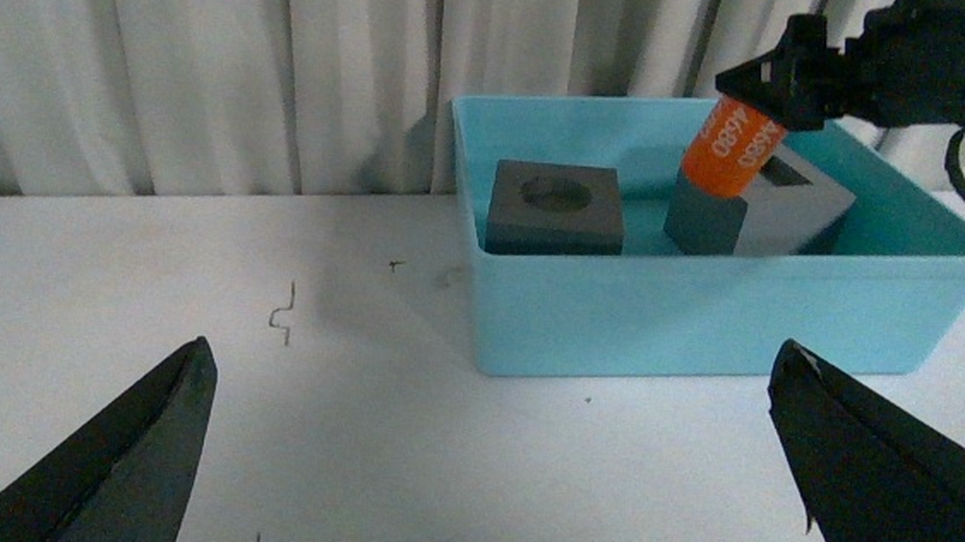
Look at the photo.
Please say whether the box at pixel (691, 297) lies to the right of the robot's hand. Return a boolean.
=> true
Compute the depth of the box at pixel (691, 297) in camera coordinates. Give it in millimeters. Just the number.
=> 401
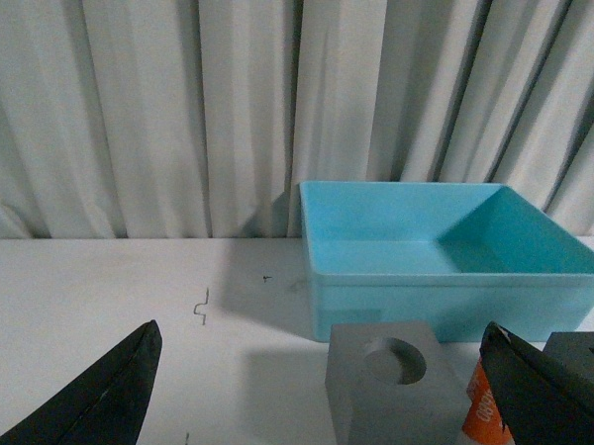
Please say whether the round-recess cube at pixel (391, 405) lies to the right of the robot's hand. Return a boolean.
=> true
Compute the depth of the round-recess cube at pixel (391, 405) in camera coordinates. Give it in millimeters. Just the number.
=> 283
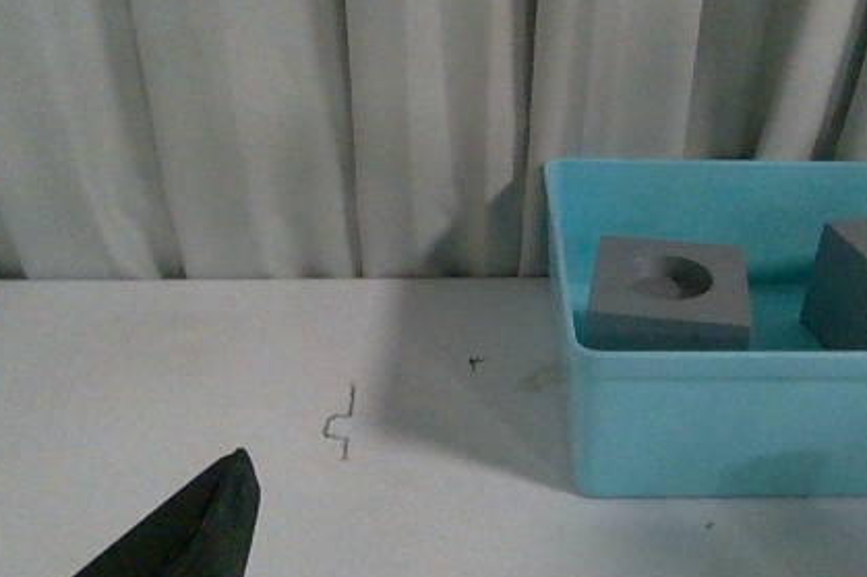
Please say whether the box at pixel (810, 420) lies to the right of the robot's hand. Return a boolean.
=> true
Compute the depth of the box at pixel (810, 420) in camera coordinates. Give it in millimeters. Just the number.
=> 410
